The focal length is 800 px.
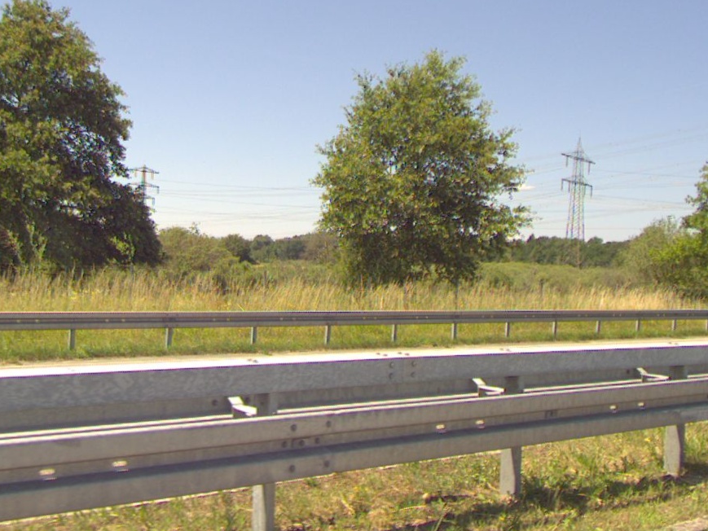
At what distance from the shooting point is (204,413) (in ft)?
14.1

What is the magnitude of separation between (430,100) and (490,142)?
287 cm

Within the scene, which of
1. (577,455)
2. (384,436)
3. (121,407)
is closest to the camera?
(121,407)

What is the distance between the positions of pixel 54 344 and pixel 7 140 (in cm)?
2152

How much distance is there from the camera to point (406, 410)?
174 inches

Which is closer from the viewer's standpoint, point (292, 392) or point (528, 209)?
point (292, 392)

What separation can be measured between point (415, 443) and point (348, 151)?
28136mm

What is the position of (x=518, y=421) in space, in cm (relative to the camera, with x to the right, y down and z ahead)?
(97, 91, 512)

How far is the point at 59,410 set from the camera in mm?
3776

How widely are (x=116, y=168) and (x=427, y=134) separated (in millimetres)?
16080

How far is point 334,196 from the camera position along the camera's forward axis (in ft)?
101

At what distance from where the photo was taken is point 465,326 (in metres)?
22.2

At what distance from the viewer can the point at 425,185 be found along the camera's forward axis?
3638 cm

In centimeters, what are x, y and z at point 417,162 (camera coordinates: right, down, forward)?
(227, -374, 3141)

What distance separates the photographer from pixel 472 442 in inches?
187

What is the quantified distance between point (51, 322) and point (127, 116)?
25.4m

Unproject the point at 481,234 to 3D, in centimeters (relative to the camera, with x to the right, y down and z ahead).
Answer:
(451, -109, 3072)

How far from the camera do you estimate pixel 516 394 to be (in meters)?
5.04

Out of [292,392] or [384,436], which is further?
[292,392]

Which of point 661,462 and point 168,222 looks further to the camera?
point 168,222

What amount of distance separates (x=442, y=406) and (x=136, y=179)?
114 feet

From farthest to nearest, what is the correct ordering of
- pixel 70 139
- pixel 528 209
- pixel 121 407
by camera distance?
pixel 70 139
pixel 528 209
pixel 121 407

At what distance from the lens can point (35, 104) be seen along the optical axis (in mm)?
32550
